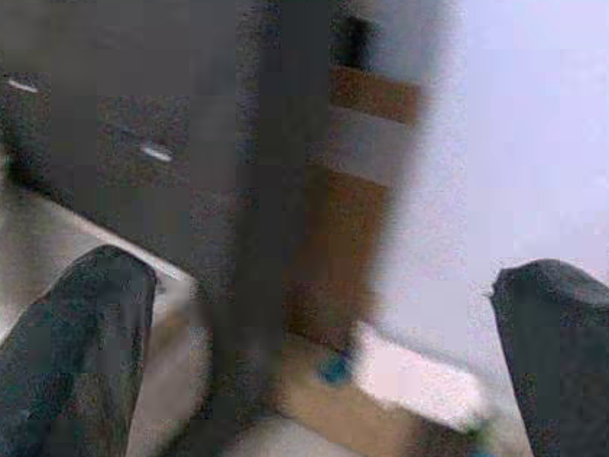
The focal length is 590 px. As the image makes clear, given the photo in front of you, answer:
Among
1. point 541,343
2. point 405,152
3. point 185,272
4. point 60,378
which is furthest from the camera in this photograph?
point 405,152

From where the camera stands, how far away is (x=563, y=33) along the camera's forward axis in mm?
817

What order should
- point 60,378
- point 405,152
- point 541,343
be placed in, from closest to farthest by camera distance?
1. point 60,378
2. point 541,343
3. point 405,152

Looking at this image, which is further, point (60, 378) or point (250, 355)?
point (250, 355)

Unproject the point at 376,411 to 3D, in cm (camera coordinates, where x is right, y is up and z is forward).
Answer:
(11.4, -29.0, 92.2)

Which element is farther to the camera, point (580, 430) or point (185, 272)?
point (185, 272)

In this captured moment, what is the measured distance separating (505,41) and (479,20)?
46mm

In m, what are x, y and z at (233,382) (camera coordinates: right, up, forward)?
(-0.104, -0.226, 0.846)

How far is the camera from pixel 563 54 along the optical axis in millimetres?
822

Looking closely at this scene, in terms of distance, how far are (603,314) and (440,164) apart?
2.824 feet

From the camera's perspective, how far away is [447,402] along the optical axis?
0.947m

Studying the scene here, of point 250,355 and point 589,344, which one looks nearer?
point 589,344

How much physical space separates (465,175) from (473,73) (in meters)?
0.150

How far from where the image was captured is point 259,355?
882 mm

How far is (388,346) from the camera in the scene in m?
1.038

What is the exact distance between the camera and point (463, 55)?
858 mm

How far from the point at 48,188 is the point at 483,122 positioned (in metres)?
0.646

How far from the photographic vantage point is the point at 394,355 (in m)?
1.022

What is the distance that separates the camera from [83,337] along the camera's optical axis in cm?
6.7

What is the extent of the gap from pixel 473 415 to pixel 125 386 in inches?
37.92

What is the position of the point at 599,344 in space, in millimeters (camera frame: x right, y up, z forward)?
(36, -14, 72)

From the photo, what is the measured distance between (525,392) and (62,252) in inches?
29.00

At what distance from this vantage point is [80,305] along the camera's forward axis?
72 millimetres
